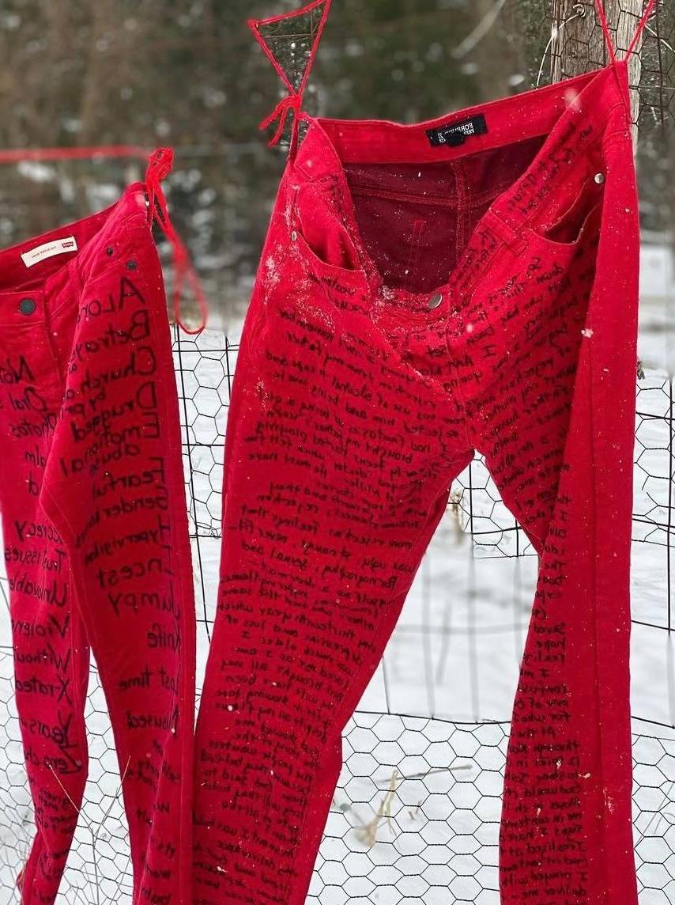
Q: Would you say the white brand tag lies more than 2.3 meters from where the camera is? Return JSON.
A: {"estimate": false}
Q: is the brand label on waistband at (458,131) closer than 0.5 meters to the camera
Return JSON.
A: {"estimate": false}
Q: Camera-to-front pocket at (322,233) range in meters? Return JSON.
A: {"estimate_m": 1.26}
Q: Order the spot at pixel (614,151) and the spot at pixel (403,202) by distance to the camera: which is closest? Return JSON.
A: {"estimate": "spot at pixel (614,151)"}
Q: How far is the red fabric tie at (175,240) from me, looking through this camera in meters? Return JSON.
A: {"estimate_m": 1.31}
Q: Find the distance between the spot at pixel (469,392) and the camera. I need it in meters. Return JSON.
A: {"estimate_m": 1.21}
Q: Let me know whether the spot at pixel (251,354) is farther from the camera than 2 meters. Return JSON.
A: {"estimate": false}
